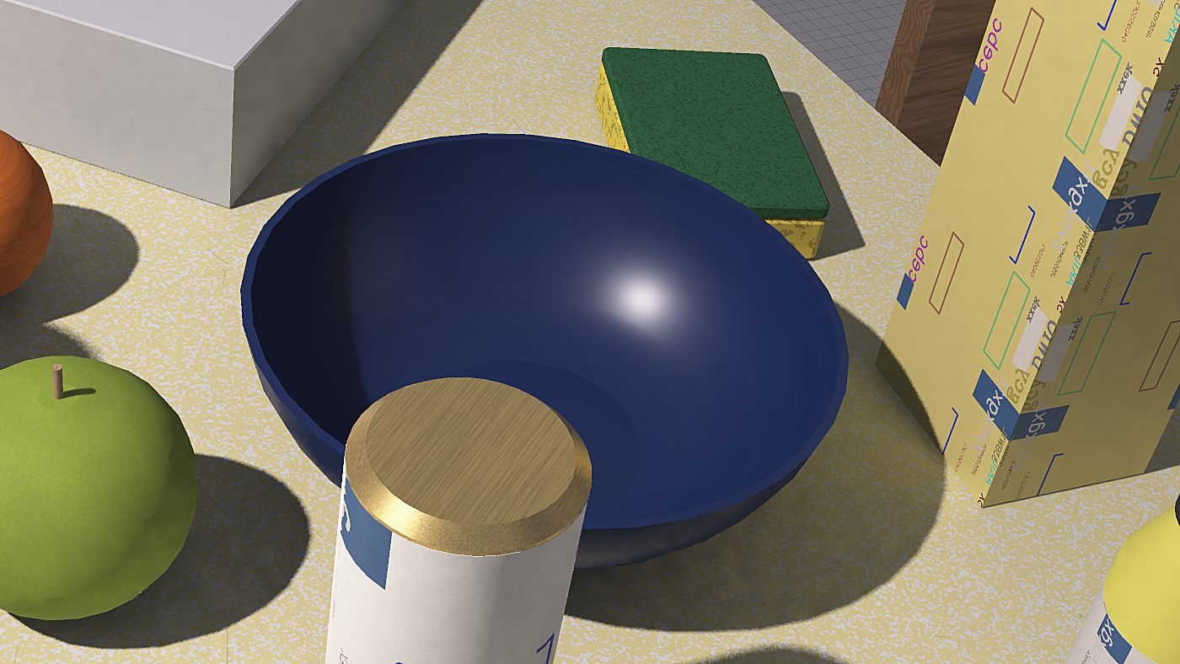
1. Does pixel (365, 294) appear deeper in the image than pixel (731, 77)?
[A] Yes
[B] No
B
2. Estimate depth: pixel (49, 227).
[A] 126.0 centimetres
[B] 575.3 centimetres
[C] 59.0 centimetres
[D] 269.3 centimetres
C
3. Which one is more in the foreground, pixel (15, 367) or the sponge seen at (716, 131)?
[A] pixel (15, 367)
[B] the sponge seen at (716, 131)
A
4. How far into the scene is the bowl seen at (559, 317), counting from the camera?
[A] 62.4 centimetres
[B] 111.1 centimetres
A
